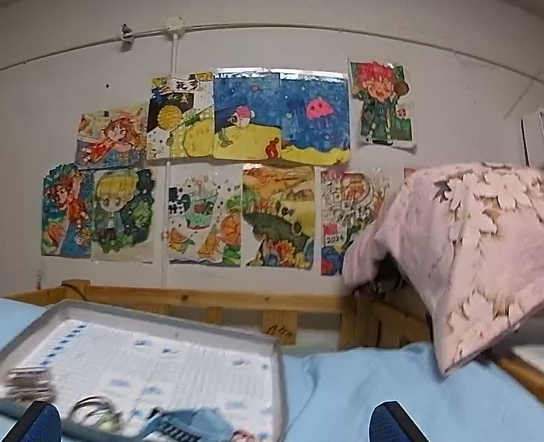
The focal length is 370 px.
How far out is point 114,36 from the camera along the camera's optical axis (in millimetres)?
1367

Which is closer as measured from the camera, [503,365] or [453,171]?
[503,365]

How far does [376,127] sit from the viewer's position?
4.352ft

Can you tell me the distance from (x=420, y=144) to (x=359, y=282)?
0.623 metres

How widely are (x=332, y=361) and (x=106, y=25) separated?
1.599 metres

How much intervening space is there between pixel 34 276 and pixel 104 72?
0.898 meters

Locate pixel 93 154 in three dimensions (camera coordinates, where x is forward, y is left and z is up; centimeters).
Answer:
(131.8, 67.6, 28.6)

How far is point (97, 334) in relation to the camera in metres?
0.480

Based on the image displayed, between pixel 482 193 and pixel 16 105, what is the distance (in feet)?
5.716

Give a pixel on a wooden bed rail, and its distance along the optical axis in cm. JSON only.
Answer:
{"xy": [209, 309], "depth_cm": 122.0}

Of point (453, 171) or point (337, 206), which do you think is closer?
point (453, 171)

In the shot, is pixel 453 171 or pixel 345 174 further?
pixel 345 174

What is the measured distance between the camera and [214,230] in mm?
1291

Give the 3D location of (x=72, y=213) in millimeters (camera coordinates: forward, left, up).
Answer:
(1297, 764, 56)

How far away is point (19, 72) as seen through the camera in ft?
4.465

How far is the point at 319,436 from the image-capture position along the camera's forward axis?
0.332m

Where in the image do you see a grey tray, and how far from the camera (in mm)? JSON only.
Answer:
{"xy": [279, 375], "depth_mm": 446}

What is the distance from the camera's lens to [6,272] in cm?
127.8

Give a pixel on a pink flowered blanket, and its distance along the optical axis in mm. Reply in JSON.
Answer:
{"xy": [505, 249], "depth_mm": 494}

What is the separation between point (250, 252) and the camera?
1284mm
